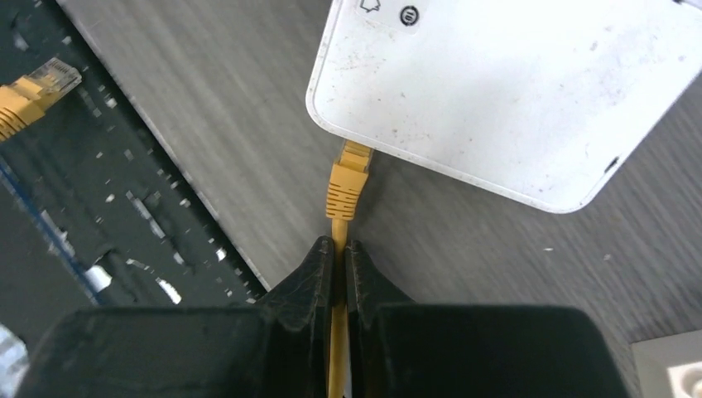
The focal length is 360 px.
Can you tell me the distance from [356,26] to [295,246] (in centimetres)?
8.9

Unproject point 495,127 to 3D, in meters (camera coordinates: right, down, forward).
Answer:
(0.046, -0.024, 0.110)

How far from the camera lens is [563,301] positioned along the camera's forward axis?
0.147 m

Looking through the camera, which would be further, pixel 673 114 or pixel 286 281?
pixel 673 114

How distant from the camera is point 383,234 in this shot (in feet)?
0.492

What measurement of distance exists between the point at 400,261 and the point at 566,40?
0.312 feet

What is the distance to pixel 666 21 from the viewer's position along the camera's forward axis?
9.5cm

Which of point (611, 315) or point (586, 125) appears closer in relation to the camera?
point (586, 125)

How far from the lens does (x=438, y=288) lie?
15.0 cm

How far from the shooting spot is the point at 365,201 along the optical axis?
150 mm

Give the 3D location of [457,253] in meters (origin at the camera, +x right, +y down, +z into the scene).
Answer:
(0.046, 0.021, 0.148)

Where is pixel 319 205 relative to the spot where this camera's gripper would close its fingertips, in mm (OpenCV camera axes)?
(-9, -17, 2)

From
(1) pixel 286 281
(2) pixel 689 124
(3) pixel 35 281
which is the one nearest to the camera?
(1) pixel 286 281

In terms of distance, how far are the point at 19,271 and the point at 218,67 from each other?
129mm

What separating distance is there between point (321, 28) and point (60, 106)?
0.119 metres

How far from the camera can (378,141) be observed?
117 millimetres

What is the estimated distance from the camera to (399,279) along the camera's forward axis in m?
0.151

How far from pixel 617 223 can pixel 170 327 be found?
167 mm

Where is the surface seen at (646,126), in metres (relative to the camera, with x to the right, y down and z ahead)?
(0.089, -0.023, 0.105)

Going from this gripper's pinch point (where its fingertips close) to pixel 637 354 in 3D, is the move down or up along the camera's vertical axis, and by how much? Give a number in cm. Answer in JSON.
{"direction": "down", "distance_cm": 4.3}

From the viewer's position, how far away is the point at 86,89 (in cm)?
15.4

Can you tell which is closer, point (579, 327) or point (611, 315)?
point (579, 327)

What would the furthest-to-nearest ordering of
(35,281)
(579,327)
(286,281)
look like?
(35,281)
(286,281)
(579,327)

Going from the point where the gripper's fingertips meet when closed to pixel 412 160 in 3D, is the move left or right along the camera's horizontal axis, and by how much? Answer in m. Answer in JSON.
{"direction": "right", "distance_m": 0.025}

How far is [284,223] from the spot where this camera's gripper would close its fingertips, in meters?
0.026

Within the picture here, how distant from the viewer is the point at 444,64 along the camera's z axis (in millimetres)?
106
